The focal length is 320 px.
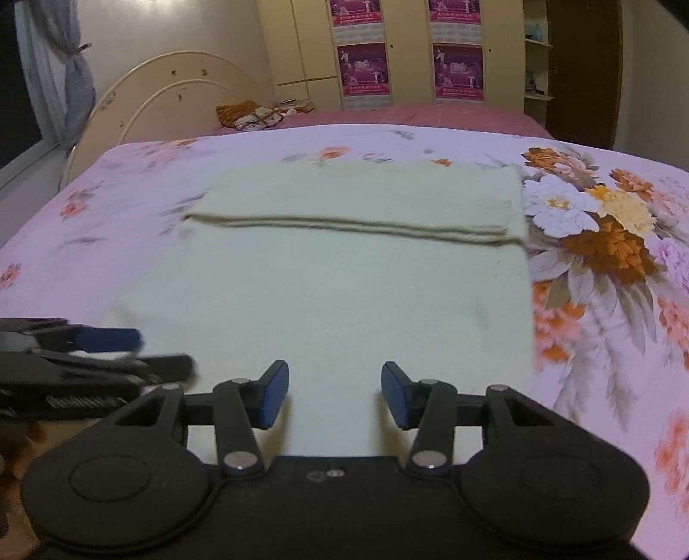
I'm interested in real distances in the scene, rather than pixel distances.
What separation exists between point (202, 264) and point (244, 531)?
29.3cm

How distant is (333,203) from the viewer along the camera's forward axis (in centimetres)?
33.3

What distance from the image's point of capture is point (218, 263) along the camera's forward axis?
11.67 inches

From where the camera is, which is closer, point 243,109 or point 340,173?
point 340,173

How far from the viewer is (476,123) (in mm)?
1425

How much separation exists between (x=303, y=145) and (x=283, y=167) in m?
0.116

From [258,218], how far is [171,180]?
0.315 metres

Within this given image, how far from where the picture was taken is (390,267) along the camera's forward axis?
0.254m

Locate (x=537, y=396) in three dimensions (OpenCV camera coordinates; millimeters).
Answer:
(116, 59, 158)

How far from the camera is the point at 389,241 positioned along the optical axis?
0.281 metres

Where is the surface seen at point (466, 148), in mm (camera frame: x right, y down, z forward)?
(202, -233, 448)

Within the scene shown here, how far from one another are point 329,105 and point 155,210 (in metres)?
2.472

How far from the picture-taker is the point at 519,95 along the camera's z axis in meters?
1.923

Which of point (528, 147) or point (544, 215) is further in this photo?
point (528, 147)

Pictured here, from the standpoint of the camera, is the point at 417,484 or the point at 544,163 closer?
the point at 417,484

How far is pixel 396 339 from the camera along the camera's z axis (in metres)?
0.204

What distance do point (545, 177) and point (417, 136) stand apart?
23.2 centimetres

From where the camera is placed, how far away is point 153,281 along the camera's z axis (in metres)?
0.294

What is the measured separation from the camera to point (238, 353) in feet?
0.700

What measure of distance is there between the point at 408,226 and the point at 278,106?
257.8cm

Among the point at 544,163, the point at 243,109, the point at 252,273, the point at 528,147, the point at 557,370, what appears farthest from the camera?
the point at 243,109

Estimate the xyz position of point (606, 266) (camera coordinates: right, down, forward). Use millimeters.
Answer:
(253, -28, 229)

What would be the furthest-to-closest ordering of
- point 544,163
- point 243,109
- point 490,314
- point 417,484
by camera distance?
point 243,109
point 544,163
point 490,314
point 417,484
